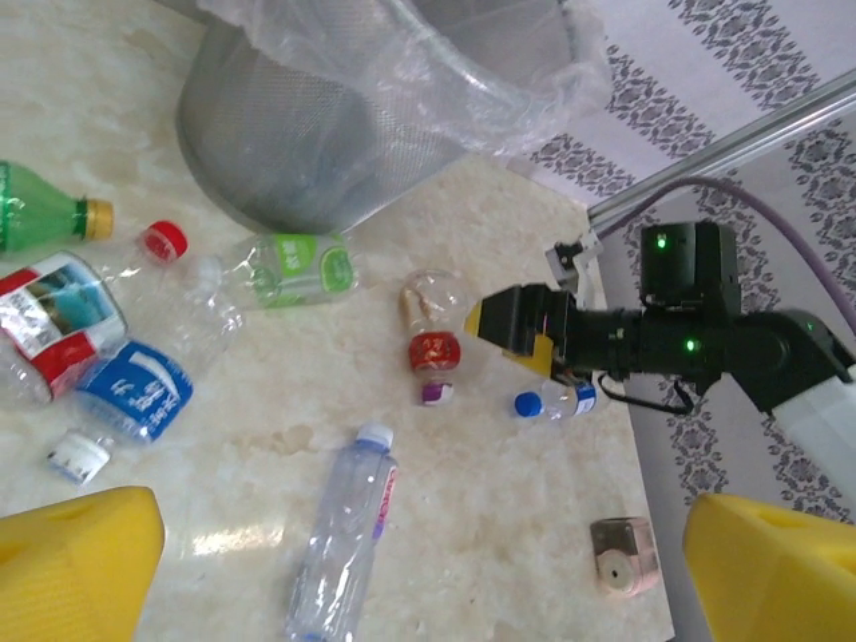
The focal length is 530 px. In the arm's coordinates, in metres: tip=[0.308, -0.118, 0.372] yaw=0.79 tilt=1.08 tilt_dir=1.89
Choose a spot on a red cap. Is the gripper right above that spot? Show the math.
Red cap: pixel (165, 240)
Going straight down, the gripper lands at: (64, 555)
Error right in the picture ≈ 0.003 m
Error up in the picture ≈ 0.227 m
Picture right, in the arm's axes = (cos(yaw), sin(yaw)) = (cos(0.79), sin(0.79)) = (0.704, 0.710)
Picture up, in the arm's axes = (-sin(yaw), cos(yaw)) = (-0.710, 0.704)
Move = error right × picture right + error up × picture up = 0.003 × (0.704, 0.710) + 0.227 × (-0.710, 0.704) = (-0.159, 0.162) m
New position = tip + move = (0.308, -0.118) + (-0.159, 0.162) = (0.149, 0.044) m
Length of the move = √((-0.159)² + 0.162²) = 0.227 m
Lined up (within 0.02 m)? 0.227 ≥ 0.02, so no
